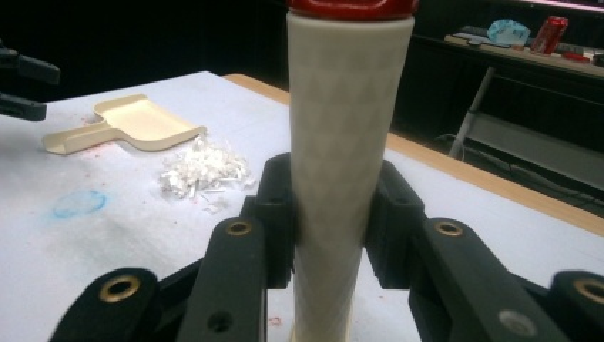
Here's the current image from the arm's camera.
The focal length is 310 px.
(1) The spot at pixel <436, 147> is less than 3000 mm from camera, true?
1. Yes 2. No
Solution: 1. Yes
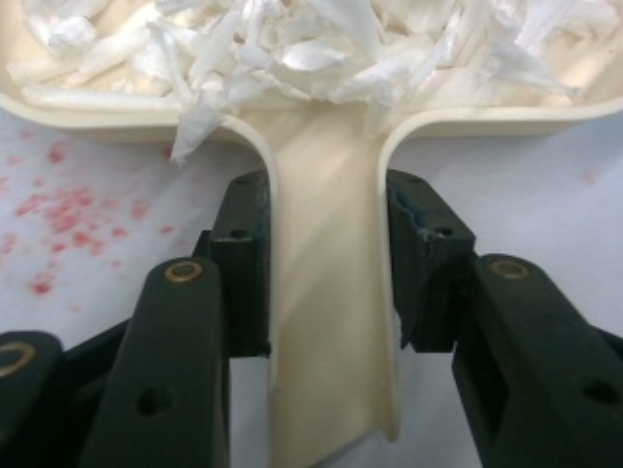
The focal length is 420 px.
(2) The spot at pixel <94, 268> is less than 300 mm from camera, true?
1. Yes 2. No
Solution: 1. Yes
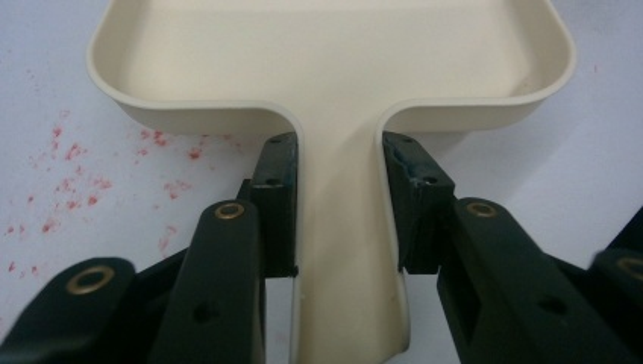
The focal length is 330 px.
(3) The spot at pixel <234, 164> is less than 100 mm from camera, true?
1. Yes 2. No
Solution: 2. No
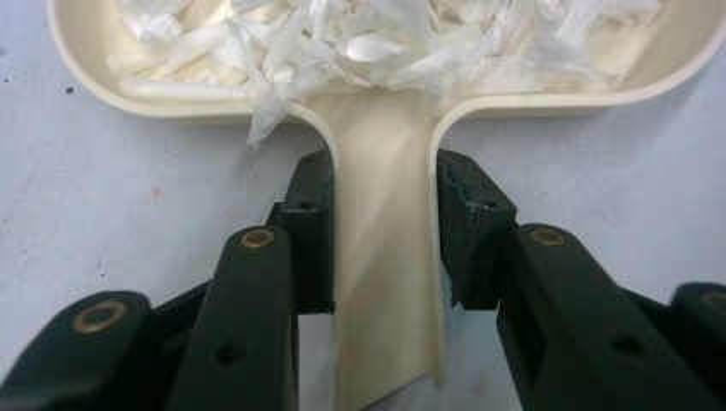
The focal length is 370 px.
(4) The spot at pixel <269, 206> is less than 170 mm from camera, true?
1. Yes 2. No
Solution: 1. Yes
